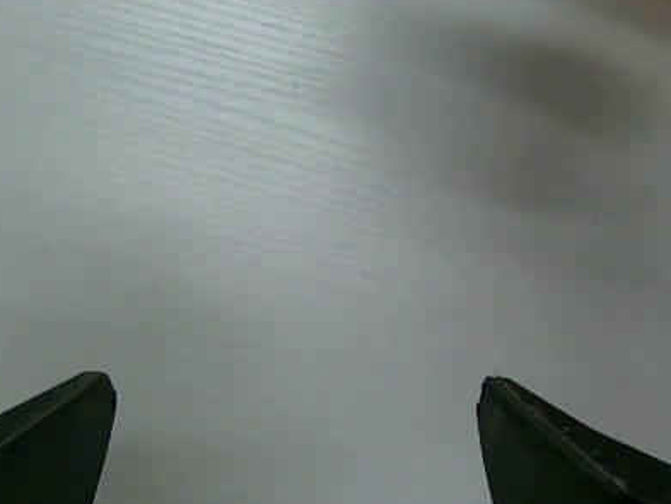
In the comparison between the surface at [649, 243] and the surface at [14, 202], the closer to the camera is the surface at [14, 202].
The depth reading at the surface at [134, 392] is 297 mm.
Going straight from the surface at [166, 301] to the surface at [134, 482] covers 85 mm.
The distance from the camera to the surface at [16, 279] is 282 mm.
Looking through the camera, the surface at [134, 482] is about 298 mm away.
